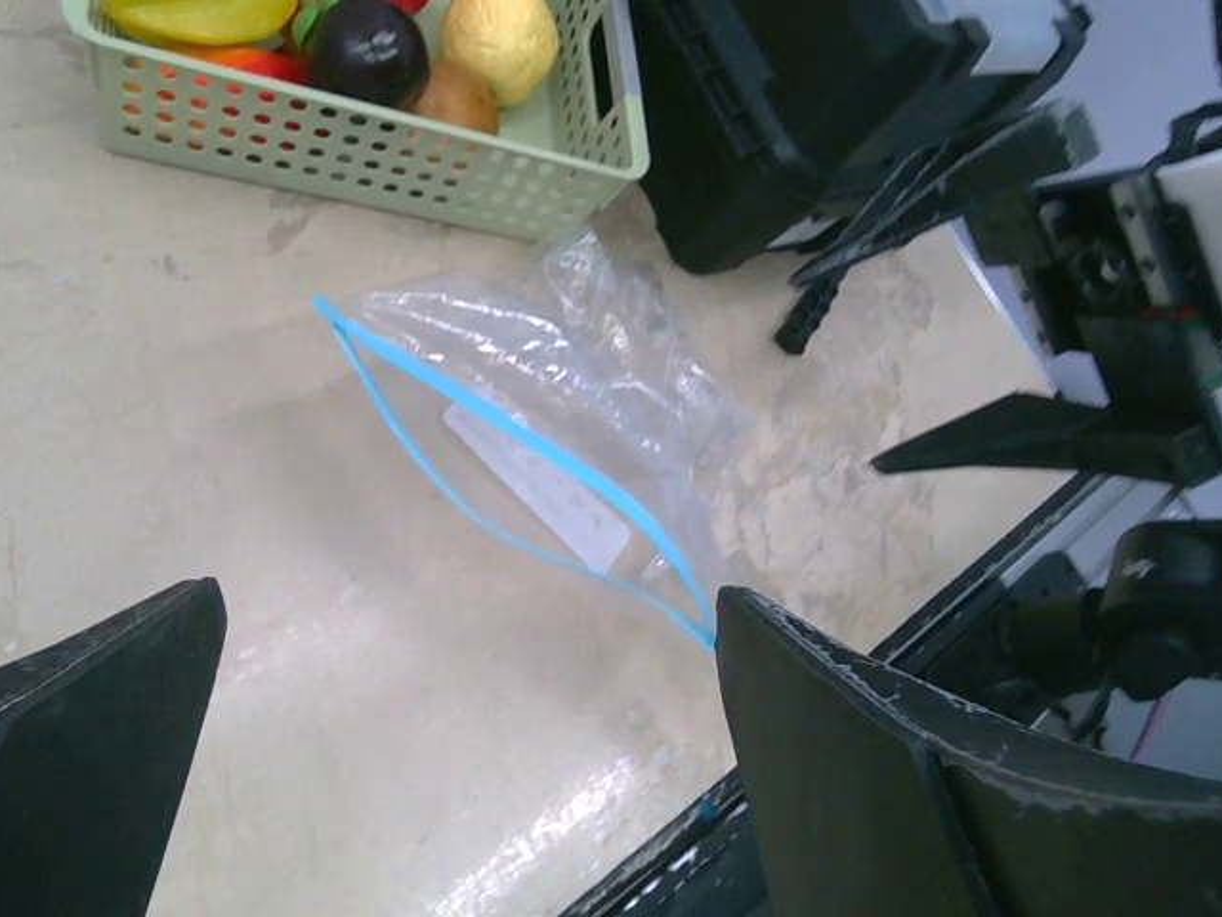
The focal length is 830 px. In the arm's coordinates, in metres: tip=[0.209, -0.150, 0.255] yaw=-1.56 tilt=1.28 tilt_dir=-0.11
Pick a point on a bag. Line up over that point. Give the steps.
Bag: pixel (554, 409)
Where the gripper would land: (279, 730)
Offset right in the picture: about 0.092 m
Offset up in the picture: about 0.131 m
Picture right, in the arm's axes = (cos(yaw), sin(yaw)) = (cos(-1.56), sin(-1.56)) = (0.011, -1.000)
Picture up, in the arm's axes = (-sin(yaw), cos(yaw)) = (1.000, 0.011)
Move = offset right * picture right + offset up * picture up = 0.092 * (0.011, -1.000) + 0.131 * (1.000, 0.011) = (0.132, -0.091) m
Goal = tip + move = (0.209, -0.150) + (0.132, -0.091) = (0.341, -0.241) m
Length of the move = sqrt(0.132^2 + (-0.091)^2) = 0.160 m
Already lined up (within 0.02 m)? 0.160 >= 0.02, so no
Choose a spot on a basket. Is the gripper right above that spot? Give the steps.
Basket: pixel (212, 119)
Where the gripper would land: (279, 730)
Offset right in the picture: about -0.070 m
Offset up in the picture: about 0.279 m
Picture right, in the arm's axes = (cos(yaw), sin(yaw)) = (cos(-1.56), sin(-1.56)) = (0.011, -1.000)
Picture up, in the arm's axes = (-sin(yaw), cos(yaw)) = (1.000, 0.011)
Move = offset right * picture right + offset up * picture up = -0.070 * (0.011, -1.000) + 0.279 * (1.000, 0.011) = (0.278, 0.073) m
Goal = tip + move = (0.209, -0.150) + (0.278, 0.073) = (0.487, -0.077) m
Length of the move = sqrt(0.278^2 + 0.073^2) = 0.287 m
Lined up (within 0.02 m)? 0.287 >= 0.02, so no
